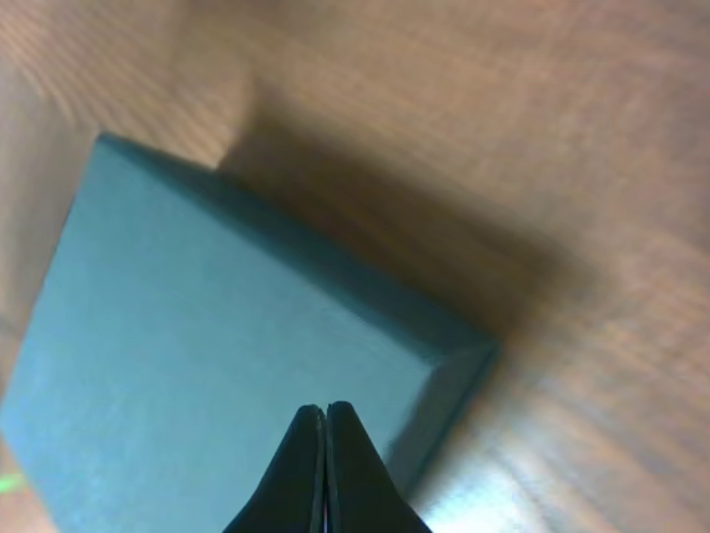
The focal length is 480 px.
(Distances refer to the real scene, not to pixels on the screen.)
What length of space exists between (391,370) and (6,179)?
0.47m

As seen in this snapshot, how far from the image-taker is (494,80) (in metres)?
0.22

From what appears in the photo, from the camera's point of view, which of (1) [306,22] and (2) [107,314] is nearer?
(2) [107,314]

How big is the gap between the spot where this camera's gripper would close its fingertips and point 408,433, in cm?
6.6

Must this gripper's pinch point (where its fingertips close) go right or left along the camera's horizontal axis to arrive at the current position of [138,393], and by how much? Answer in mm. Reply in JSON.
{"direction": "left", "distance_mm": 85}

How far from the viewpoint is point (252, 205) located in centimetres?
24.1

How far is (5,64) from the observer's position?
0.46 metres

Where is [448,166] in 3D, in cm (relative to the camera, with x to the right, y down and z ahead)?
(4.3, -4.7, 22.8)

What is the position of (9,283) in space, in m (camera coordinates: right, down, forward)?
(-0.322, 0.016, 0.420)

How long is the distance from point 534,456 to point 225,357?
13.2 centimetres

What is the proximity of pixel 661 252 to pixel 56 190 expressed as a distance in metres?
0.43

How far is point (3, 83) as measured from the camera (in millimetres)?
453

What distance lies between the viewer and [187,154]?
0.32 m

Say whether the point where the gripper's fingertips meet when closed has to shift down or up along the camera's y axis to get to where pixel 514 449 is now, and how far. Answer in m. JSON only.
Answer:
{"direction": "down", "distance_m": 0.042}

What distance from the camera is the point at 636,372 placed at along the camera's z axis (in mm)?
188

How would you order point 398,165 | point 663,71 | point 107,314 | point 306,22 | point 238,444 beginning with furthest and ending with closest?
point 306,22 → point 398,165 → point 107,314 → point 663,71 → point 238,444

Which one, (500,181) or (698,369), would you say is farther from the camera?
(500,181)

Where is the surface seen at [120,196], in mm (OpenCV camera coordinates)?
(-109, -33, 215)

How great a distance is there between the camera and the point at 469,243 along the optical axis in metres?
0.22

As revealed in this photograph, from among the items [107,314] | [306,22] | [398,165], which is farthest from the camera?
[306,22]

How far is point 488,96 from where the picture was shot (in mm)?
222

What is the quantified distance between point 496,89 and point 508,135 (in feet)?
0.07

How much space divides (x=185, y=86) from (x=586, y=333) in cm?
28.4

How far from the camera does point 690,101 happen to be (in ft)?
0.61

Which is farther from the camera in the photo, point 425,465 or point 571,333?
point 425,465

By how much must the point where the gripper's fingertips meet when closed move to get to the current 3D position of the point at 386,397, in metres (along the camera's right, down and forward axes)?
(0.017, 0.005, 0.050)

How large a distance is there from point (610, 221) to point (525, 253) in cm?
3.3
